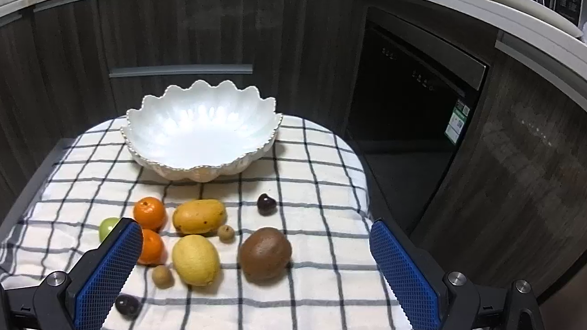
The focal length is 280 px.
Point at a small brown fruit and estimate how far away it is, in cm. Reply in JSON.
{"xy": [162, 276], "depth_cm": 28.0}
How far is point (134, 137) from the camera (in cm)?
46.7
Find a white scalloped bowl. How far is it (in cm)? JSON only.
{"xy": [202, 135], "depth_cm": 54.3}
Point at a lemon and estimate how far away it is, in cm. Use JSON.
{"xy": [196, 259], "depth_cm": 27.5}
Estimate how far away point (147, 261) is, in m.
0.30
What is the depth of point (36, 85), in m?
0.94
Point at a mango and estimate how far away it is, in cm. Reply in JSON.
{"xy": [200, 216], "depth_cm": 34.8}
